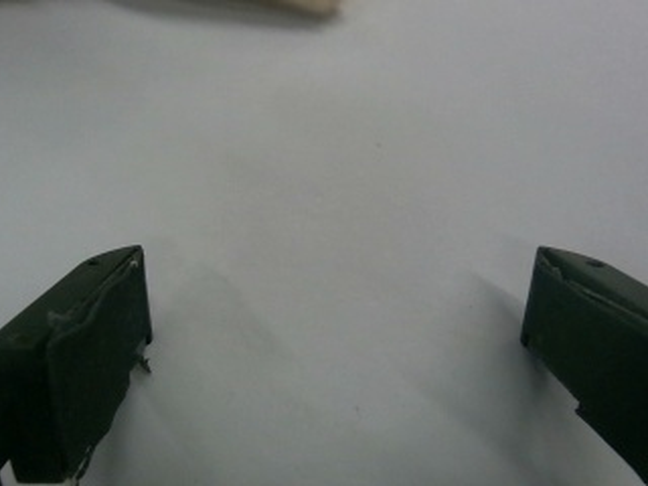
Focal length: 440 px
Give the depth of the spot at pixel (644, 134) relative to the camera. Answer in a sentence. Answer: The distance from the camera to the spot at pixel (644, 134) is 14.0 cm.
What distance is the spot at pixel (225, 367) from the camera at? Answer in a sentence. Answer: In this image, the depth of the spot at pixel (225, 367) is roughly 9.8 cm.
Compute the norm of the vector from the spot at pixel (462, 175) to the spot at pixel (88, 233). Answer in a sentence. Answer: In the real scene, the spot at pixel (462, 175) and the spot at pixel (88, 233) are separated by 10.3 cm, point to point.
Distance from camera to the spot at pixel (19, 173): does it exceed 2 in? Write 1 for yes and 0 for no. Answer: 1
